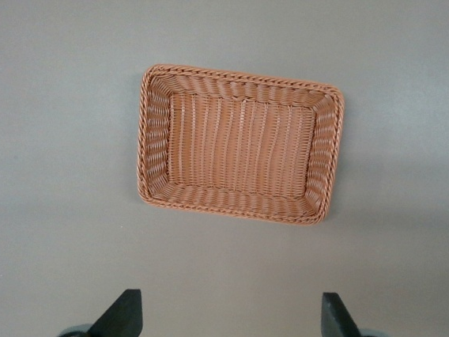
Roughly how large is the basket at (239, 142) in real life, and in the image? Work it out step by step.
Physical span ~ 34.6 cm
Opposite edges: (138, 132), (337, 157)
Apparent span = sqrt((337 - 138)**2 + (157 - 132)**2) = 201 px
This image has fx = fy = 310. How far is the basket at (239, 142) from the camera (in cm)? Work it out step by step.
Distance = focal length * physical span / apparent span = 310 * 34.6 / 201 = 53.4 cm
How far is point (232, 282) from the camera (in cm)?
64.4
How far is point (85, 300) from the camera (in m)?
0.661
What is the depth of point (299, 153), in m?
0.588
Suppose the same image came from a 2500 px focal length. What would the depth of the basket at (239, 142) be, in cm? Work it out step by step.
Distance = focal length * physical span / apparent span = 2500 * 34.6 / 201 = 430.3 cm
